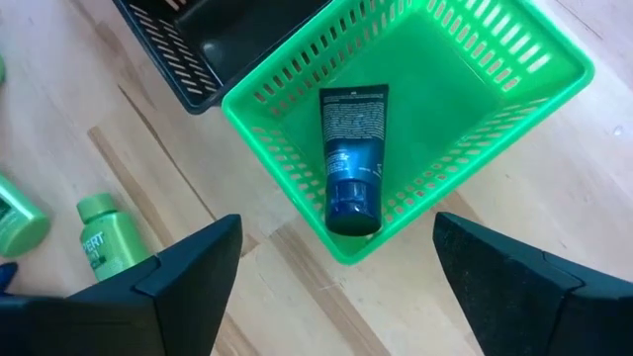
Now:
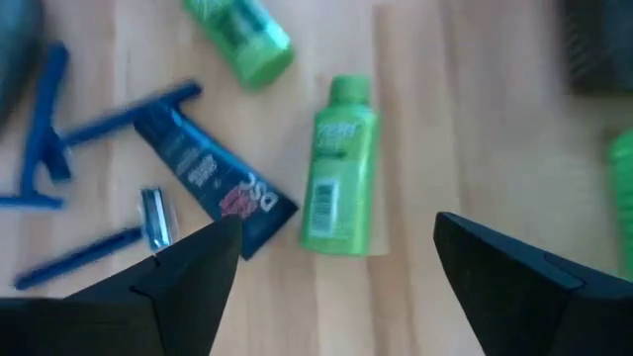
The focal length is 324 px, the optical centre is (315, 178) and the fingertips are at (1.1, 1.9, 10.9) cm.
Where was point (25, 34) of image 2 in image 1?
out of view
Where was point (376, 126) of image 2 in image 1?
[122, 222]
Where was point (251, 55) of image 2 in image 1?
[5, 231]
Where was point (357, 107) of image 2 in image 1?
[98, 219]
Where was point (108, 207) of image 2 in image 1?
out of view
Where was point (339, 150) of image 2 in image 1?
[100, 257]
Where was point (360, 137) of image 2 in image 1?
[108, 240]
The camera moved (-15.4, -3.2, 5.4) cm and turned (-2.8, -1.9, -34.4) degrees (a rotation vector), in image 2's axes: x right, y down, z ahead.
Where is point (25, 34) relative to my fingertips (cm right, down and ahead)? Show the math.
Same point in image 1: out of view, so can't triangulate
Estimated depth ≈ 20.2 cm
Right of the camera ≈ -18.3 cm
Down from the camera ≈ -9.1 cm
Offset = (right, down, depth) − fingertips = (-18.3, -9.1, 20.2) − (1.1, 1.9, 10.9) = (-19.4, -11.0, 9.3) cm
Would closing now pinch that exact spot? no
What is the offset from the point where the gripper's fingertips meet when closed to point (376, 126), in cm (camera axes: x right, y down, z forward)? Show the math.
Same point in image 1: (122, 222)
Lens distortion: small
With the camera's turn undone = (122, 222) rotated by (2.8, 1.9, 34.4) degrees = (148, 95)
Disparity in x = 148 − 376 = -228 px
Pixels from centre = 148 − 315 = -167 px
Depth = (focal length × move right − pixels from centre × move ahead) ÷ disparity = (324 × (-15.4) − (-167) × 5.4) ÷ (-228) = (-4989.6 − (-901.8)) ÷ (-228) = -4087.8 ÷ (-228) = 17.9 cm
Right of the camera = (x − centre x) × depth ÷ focal length = (376 − 315) × 17.9 ÷ 324 = 3.4 cm
Down from the camera = (y − centre y) × depth ÷ focal length = (126 − 178) × 17.9 ÷ 324 = -2.9 cm
Offset = (right, down, depth) − fingertips = (3.4, -2.9, 17.9) − (1.1, 1.9, 10.9) = (2.3, -4.8, 7.0) cm
Would closing now pinch that exact spot? no
